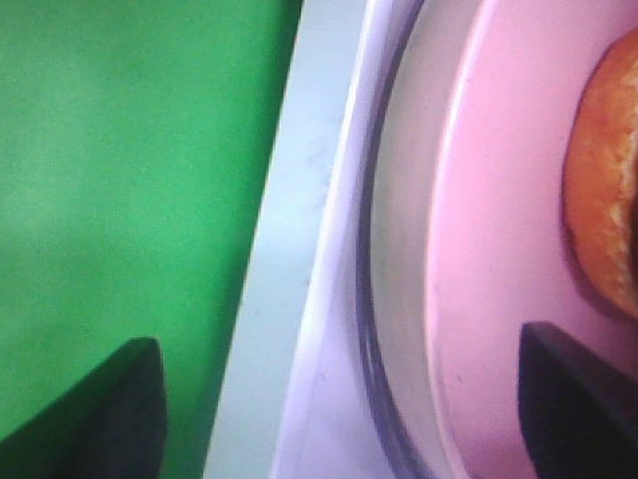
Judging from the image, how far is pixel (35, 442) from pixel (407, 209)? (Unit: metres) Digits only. 0.076
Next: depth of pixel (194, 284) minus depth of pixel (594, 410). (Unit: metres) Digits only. 0.096
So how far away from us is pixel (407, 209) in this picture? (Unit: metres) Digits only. 0.129
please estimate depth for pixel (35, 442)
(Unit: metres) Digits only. 0.080
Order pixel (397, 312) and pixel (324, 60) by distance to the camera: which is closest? pixel (397, 312)
